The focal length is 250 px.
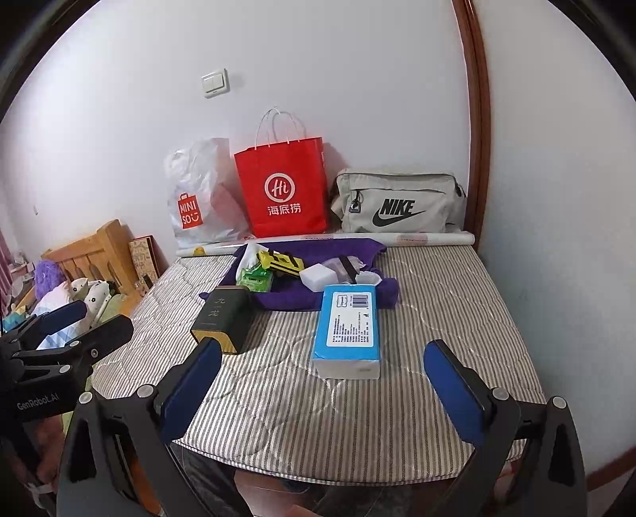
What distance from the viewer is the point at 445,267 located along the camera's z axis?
0.533 meters

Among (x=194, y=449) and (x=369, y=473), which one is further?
(x=194, y=449)

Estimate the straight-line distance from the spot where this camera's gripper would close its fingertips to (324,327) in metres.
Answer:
0.232

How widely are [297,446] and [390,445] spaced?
0.121 metres

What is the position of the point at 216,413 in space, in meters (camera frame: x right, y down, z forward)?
(-0.163, 0.218, 0.301)

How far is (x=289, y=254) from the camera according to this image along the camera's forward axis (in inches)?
22.56

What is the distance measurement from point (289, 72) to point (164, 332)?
762 mm

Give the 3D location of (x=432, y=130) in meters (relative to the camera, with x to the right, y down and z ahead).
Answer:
(0.334, -0.429, 0.606)

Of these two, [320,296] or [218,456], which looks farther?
[320,296]

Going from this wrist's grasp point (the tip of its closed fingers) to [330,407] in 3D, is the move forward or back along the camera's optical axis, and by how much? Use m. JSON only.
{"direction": "forward", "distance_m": 0.177}

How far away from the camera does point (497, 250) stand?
0.614m

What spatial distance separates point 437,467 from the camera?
0.680 feet

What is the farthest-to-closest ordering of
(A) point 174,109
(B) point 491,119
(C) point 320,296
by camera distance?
(A) point 174,109, (B) point 491,119, (C) point 320,296

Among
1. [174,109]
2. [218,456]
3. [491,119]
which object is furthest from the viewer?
[174,109]

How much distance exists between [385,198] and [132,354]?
721 mm

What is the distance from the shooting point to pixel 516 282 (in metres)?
0.519

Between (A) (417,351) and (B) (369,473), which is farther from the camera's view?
(A) (417,351)

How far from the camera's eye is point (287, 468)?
23.5 centimetres

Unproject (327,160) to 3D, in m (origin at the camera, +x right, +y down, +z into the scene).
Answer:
(0.012, -0.336, 0.696)

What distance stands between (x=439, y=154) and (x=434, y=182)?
0.155m

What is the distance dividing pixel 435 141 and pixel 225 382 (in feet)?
2.695

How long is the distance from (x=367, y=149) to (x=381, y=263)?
0.358m

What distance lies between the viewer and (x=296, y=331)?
0.430 meters

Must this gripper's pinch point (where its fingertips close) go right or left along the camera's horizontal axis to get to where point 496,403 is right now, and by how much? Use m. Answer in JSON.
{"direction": "right", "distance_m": 0.059}

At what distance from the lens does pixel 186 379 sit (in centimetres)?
7.6

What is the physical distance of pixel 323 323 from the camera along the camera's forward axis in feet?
1.193

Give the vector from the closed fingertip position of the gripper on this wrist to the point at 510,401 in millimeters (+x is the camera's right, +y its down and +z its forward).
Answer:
(65, 10, -71)
